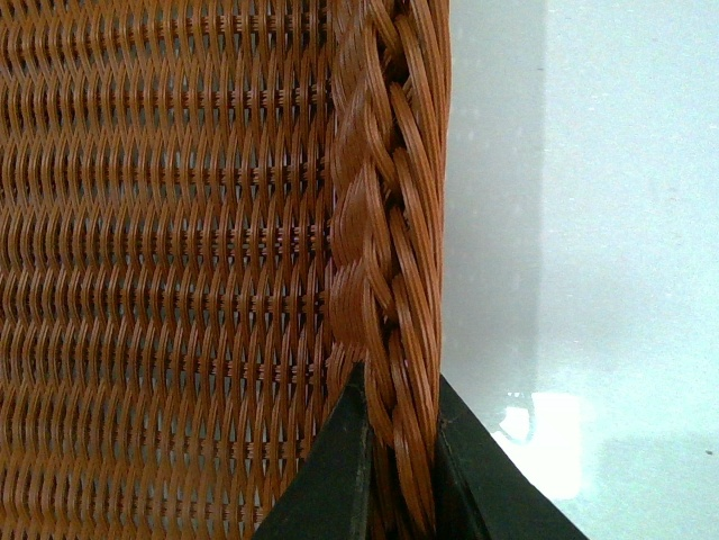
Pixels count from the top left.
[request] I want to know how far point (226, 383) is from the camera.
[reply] 14.2 cm.
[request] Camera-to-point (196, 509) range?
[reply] Roughly 13.6 cm from the viewpoint.
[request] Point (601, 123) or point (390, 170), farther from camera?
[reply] Point (601, 123), by depth.
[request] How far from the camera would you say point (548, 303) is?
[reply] It's 14.2 cm away.
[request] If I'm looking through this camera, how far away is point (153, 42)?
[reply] Looks like 14.8 cm.
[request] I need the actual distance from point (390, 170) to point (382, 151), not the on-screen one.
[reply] I get 0.4 cm.
